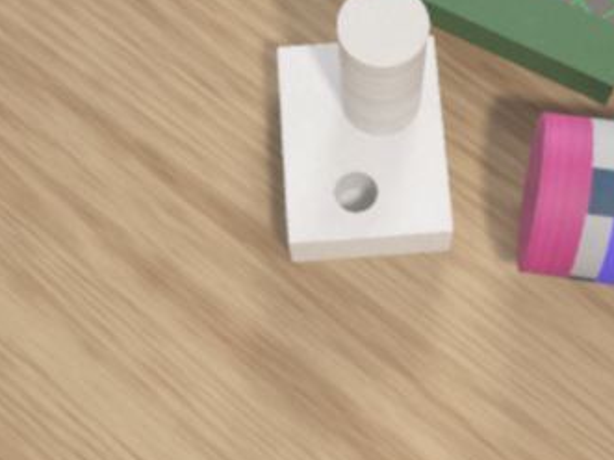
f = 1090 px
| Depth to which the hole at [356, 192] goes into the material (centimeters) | 1.6 |
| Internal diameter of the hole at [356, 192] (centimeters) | 1.5 |
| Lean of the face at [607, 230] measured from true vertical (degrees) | 50 |
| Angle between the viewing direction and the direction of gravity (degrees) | 18 |
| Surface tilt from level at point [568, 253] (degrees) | 62 |
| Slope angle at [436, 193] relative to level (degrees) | 0 |
